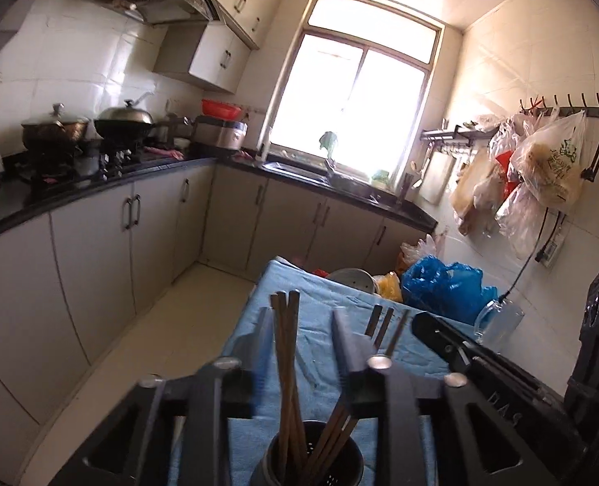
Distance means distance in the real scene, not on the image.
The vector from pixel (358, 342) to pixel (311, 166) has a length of one hundred ninety-four centimetres.
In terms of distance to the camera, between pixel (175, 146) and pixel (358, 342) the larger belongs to pixel (175, 146).
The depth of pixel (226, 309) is one hundred forty centimetres.
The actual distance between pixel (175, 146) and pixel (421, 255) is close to one hundred fifty-nine centimetres.
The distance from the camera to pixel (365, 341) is nine centimetres.
